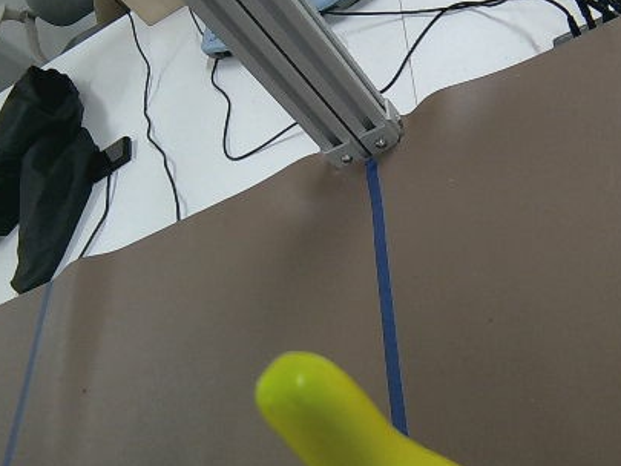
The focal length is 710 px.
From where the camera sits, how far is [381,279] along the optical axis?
20.67 inches

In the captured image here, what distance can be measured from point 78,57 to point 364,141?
3.054 ft

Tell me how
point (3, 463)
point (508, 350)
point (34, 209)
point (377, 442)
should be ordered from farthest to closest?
point (34, 209) > point (3, 463) > point (508, 350) > point (377, 442)

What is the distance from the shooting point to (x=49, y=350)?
0.721 metres

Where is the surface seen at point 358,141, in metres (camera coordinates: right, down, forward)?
(0.039, -0.075, 0.581)

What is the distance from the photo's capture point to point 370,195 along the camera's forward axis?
574 mm

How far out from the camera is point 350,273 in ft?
1.787

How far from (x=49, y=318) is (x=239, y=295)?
254 millimetres

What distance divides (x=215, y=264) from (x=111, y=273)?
140 mm

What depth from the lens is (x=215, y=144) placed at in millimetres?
945

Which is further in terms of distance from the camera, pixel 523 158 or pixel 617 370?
pixel 523 158

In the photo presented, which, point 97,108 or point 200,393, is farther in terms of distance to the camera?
point 97,108

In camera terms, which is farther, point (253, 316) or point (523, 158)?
point (253, 316)

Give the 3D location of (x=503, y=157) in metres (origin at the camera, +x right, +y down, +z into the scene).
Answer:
(0.144, -0.057, 0.516)

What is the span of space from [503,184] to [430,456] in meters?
0.391

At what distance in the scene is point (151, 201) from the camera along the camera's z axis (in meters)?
0.963

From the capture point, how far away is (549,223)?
466 millimetres

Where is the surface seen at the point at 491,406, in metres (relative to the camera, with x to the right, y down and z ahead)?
(0.110, 0.106, 0.425)

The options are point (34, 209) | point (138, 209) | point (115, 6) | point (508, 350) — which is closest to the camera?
point (508, 350)

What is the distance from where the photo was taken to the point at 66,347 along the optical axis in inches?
27.88

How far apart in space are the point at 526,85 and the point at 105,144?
0.754 m

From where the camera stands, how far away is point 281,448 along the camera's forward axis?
50.1 cm

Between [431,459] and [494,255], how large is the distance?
0.357 metres
